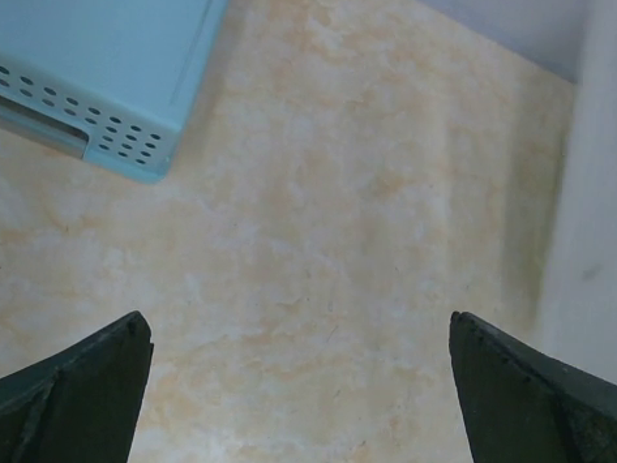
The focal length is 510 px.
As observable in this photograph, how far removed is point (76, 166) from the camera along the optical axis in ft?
1.30

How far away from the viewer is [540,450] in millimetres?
90

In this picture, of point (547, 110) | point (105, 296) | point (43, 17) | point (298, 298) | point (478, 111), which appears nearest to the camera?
point (43, 17)

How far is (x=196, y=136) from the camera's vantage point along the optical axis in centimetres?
45.2

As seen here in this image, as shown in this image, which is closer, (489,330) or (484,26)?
(489,330)

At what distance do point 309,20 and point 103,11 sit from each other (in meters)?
0.25

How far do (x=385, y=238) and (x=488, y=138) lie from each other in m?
0.22

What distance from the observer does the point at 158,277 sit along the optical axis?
409mm

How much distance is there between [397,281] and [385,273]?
0.053ft

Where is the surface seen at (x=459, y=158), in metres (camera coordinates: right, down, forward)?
(0.179, -0.086, 0.613)

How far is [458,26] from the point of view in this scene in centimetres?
66.3

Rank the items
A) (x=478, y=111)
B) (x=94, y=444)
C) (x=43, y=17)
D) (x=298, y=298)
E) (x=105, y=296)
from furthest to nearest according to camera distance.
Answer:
(x=478, y=111) → (x=298, y=298) → (x=105, y=296) → (x=43, y=17) → (x=94, y=444)

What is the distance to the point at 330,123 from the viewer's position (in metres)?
0.53

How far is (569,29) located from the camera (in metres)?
0.68

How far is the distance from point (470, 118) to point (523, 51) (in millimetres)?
163

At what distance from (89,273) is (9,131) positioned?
0.394 ft

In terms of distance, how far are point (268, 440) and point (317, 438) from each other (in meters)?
0.05

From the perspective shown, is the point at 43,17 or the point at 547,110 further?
the point at 547,110

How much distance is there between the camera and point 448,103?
2.043ft

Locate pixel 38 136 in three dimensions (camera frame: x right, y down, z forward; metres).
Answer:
(-0.202, -0.071, 0.379)

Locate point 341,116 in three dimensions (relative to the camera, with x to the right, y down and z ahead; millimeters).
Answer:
(34, -119, 538)

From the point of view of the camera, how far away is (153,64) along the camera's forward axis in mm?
356
